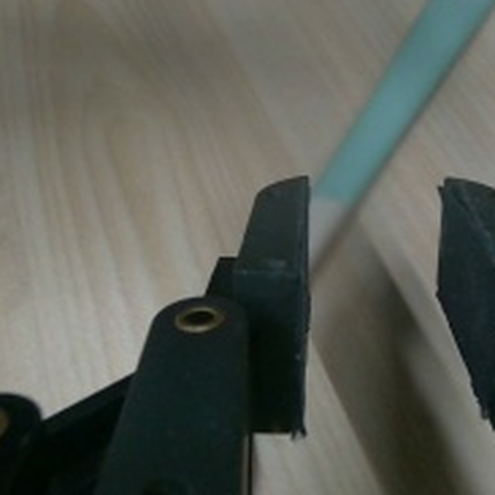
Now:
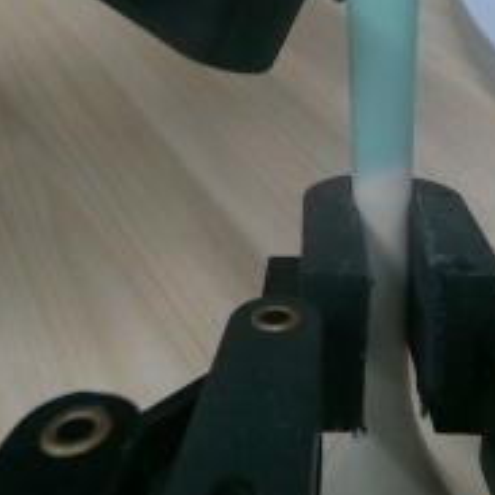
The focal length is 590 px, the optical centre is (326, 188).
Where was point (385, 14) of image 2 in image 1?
moved
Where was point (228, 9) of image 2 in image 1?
moved
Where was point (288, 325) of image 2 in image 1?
on the gripper
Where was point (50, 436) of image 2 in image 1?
on the gripper
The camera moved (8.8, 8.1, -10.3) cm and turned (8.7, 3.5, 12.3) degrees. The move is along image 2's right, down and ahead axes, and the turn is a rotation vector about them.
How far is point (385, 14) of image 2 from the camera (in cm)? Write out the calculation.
Match in image 1: it moved, so can't triangulate
Estimated depth ~ 7.3 cm
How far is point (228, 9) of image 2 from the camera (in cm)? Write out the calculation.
Match in image 1: it moved, so can't triangulate
Estimated depth ~ 7.6 cm
